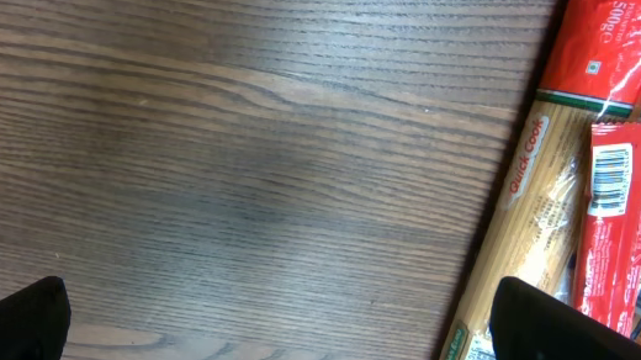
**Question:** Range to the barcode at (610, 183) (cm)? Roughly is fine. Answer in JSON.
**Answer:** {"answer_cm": 18}

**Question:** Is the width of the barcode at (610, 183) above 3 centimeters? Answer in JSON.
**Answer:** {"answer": false}

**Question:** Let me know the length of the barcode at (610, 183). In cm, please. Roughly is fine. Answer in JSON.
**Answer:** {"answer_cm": 3}

